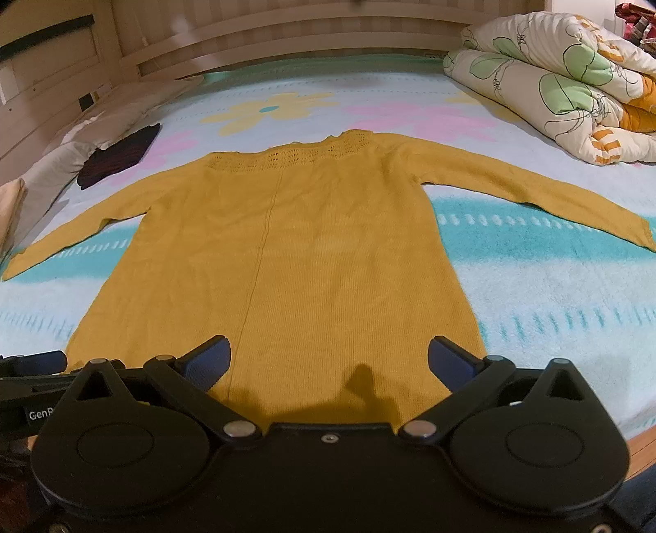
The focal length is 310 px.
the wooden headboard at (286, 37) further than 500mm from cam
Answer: Yes.
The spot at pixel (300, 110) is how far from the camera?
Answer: Around 586mm.
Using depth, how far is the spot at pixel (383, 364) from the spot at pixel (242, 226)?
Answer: Around 209mm.
